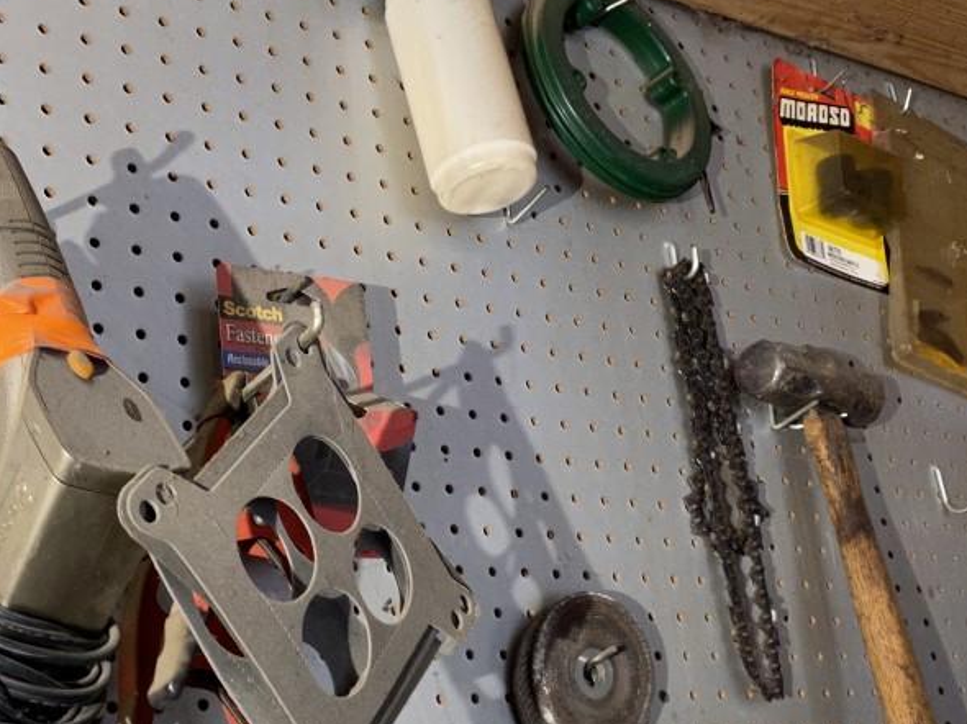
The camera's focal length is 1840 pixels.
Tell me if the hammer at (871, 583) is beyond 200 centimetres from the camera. Nope
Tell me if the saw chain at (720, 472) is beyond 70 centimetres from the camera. Yep
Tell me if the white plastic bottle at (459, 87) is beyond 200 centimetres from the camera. Nope
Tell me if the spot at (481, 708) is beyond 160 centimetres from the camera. Nope
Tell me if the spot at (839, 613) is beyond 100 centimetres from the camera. Yep
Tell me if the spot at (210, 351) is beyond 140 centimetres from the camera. Nope
